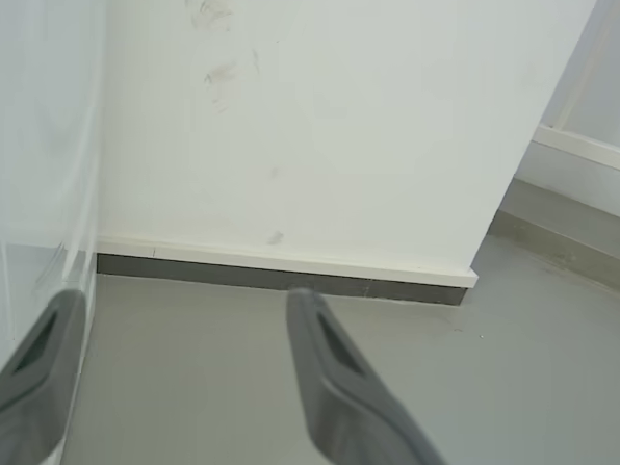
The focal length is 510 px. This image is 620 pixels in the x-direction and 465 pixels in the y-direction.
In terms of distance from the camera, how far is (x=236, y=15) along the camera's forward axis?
77.5 cm

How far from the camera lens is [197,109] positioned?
82.5 cm

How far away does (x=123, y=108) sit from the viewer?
80.1 cm

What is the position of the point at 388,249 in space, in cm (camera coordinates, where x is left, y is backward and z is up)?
(-13.8, -100.4, -3.3)

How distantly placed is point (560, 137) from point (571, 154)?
0.174 ft

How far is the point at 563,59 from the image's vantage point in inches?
35.16

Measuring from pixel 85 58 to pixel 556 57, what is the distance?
707 mm

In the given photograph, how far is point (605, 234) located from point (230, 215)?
0.950 metres

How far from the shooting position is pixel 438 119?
0.906 meters

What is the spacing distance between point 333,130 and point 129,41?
351 millimetres

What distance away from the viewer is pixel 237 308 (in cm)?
90.7

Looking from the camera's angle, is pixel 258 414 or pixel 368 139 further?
pixel 368 139

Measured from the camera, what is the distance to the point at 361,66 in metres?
0.844

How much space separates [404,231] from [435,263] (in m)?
0.099

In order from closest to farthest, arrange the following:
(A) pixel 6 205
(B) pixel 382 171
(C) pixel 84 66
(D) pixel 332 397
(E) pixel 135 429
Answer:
(D) pixel 332 397 < (A) pixel 6 205 < (C) pixel 84 66 < (E) pixel 135 429 < (B) pixel 382 171

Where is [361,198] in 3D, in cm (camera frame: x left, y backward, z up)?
(-8.4, -94.4, 5.8)

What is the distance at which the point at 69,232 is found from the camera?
49.3 cm

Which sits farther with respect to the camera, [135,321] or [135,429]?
[135,321]

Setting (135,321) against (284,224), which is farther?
(284,224)

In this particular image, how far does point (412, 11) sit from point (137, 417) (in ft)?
2.297

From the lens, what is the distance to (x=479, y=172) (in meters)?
0.964

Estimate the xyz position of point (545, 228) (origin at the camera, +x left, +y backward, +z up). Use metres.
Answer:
(-0.537, -1.362, 0.004)

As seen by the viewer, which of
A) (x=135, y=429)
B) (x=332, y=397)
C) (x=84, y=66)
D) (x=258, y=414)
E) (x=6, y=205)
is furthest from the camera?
(x=258, y=414)
